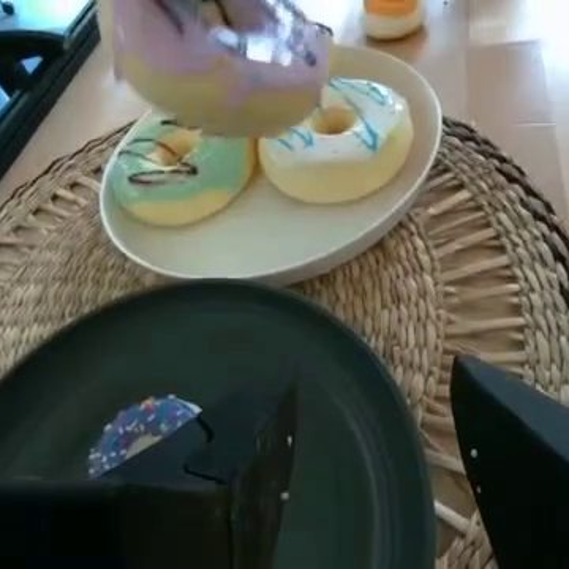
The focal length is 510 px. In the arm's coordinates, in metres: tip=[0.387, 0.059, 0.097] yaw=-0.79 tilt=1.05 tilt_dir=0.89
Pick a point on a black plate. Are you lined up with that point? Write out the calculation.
Black plate: at (345, 395)
Where the gripper would land if lowered straight down: (411, 488)
Error right in the image: about -0.022 m
Error up in the image: about 0.040 m
Image right, in the arm's axes = (cos(yaw), sin(yaw)) = (cos(-0.79), sin(-0.79)) = (0.704, -0.710)
Image up, in the arm's axes = (-sin(yaw), cos(yaw)) = (0.710, 0.704)
Move = error right * image right + error up * image up = -0.022 * (0.704, -0.710) + 0.040 * (0.710, 0.704) = (0.013, 0.044) m
Target = tip + move = (0.387, 0.059) + (0.013, 0.044) = (0.400, 0.103) m
Length of the move = sqrt(0.013^2 + 0.044^2) = 0.046 m
Lined up (within 0.02 m)? 0.046 >= 0.02, so no
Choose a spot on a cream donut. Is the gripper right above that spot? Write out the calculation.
Cream donut: at (337, 139)
Where the gripper would land if lowered straight down: (411, 488)
Error right in the image: about -0.018 m
Error up in the image: about 0.165 m
Image right, in the arm's axes = (cos(yaw), sin(yaw)) = (cos(-0.79), sin(-0.79)) = (0.704, -0.710)
Image up, in the arm's axes = (-sin(yaw), cos(yaw)) = (0.710, 0.704)
Move = error right * image right + error up * image up = -0.018 * (0.704, -0.710) + 0.165 * (0.710, 0.704) = (0.104, 0.129) m
Target = tip + move = (0.387, 0.059) + (0.104, 0.129) = (0.491, 0.188) m
Length of the move = sqrt(0.104^2 + 0.129^2) = 0.166 m
Lined up (within 0.02 m)? 0.166 >= 0.02, so no
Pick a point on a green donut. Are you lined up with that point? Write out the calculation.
Green donut: at (179, 171)
Where the gripper would land if lowered straight down: (411, 488)
Error right in the image: about -0.103 m
Error up in the image: about 0.164 m
Image right, in the arm's axes = (cos(yaw), sin(yaw)) = (cos(-0.79), sin(-0.79)) = (0.704, -0.710)
Image up, in the arm's axes = (-sin(yaw), cos(yaw)) = (0.710, 0.704)
Move = error right * image right + error up * image up = -0.103 * (0.704, -0.710) + 0.164 * (0.710, 0.704) = (0.044, 0.189) m
Target = tip + move = (0.387, 0.059) + (0.044, 0.189) = (0.431, 0.248) m
Length of the move = sqrt(0.044^2 + 0.189^2) = 0.194 m
Lined up (within 0.02 m)? 0.194 >= 0.02, so no
